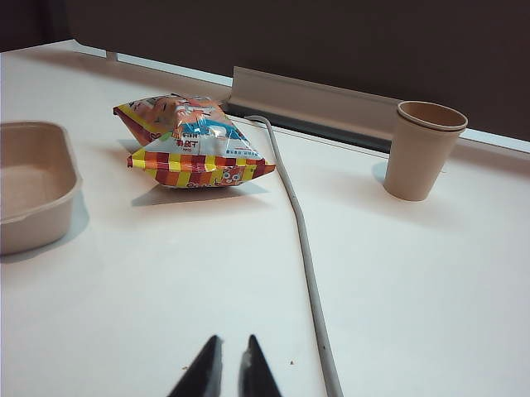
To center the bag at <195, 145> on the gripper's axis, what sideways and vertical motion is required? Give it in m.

left: 0.070 m, then down: 0.067 m

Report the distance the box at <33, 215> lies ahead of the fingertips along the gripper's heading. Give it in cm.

16.9 cm

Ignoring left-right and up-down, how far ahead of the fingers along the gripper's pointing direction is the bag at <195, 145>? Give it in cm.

27.6 cm

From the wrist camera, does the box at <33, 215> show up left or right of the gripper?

left

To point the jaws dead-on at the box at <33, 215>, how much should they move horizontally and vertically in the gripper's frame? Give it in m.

left: 0.172 m, then down: 0.078 m

